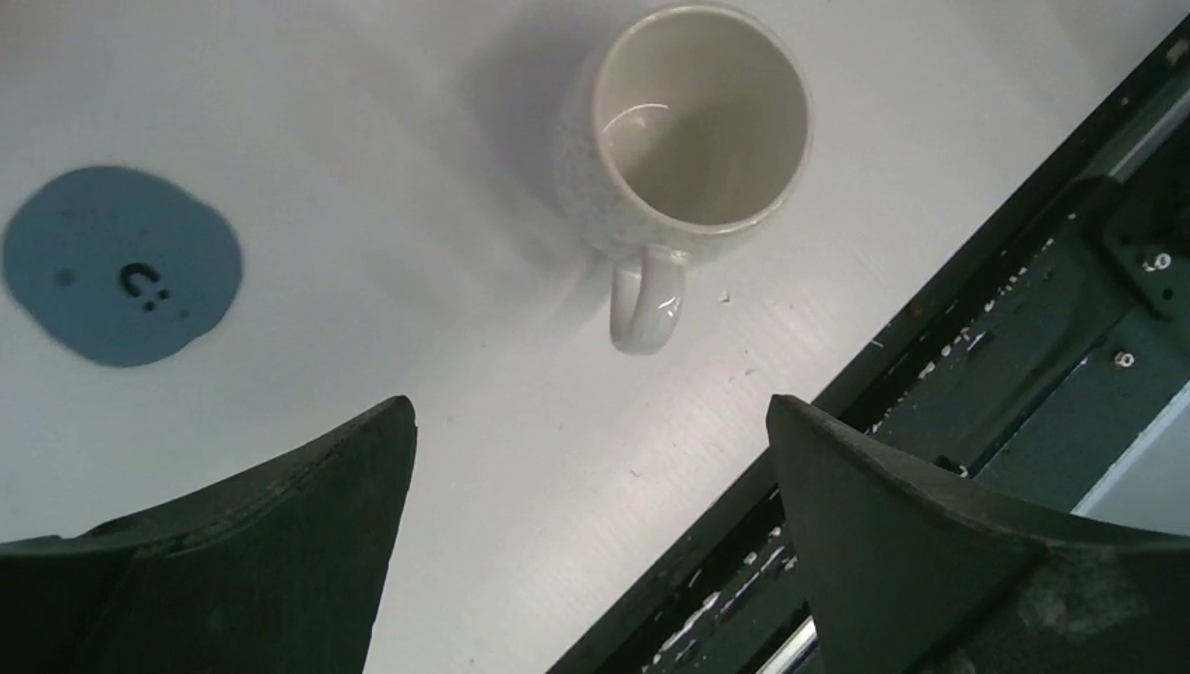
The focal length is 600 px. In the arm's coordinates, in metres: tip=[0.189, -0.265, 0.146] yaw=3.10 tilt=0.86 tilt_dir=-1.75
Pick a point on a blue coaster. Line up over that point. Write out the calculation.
Blue coaster: at (121, 252)
Spot straight below the gripper: (551, 369)
Gap right in the picture ≈ -0.181 m
Gap up in the picture ≈ 0.054 m
Picture right, in the arm's axes = (cos(yaw), sin(yaw)) = (cos(3.10), sin(3.10)) = (-0.999, 0.042)
Picture up, in the arm's axes = (-sin(yaw), cos(yaw)) = (-0.042, -0.999)
Move = gap right · picture right + gap up · picture up = -0.181 · (-0.999, 0.042) + 0.054 · (-0.042, -0.999) = (0.179, -0.062) m
New position = tip + move = (0.189, -0.265) + (0.179, -0.062) = (0.368, -0.327) m
Distance to move = √(0.179² + (-0.062)²) = 0.189 m
Lined up before the move (within 0.02 m)? 0.189 ≥ 0.02, so no
